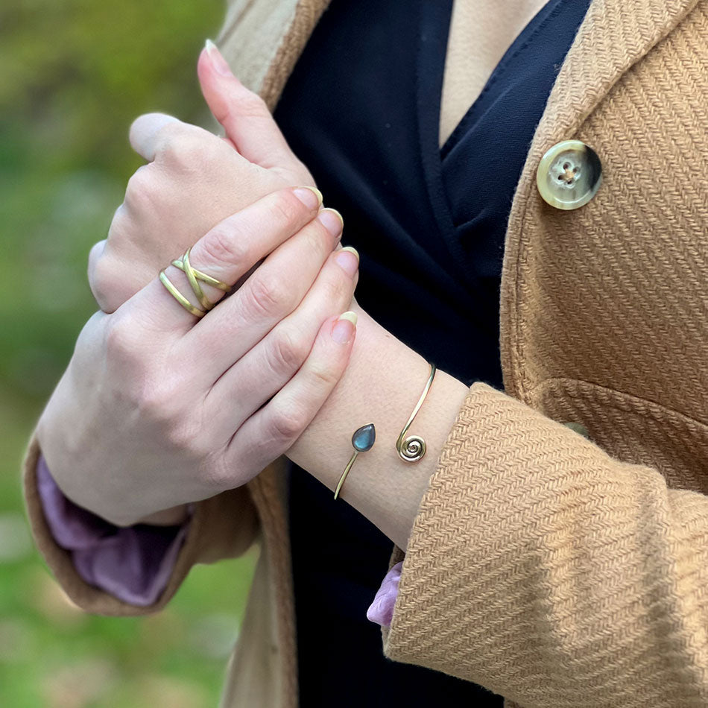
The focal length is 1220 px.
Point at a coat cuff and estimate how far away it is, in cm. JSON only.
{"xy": [478, 539], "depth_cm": 37.8}
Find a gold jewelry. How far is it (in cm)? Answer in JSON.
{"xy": [414, 441], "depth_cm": 39.5}
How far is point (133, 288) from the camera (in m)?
0.417
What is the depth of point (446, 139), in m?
0.449
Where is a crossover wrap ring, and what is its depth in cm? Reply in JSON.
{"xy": [194, 285], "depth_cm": 39.6}
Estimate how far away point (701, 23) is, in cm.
38.6
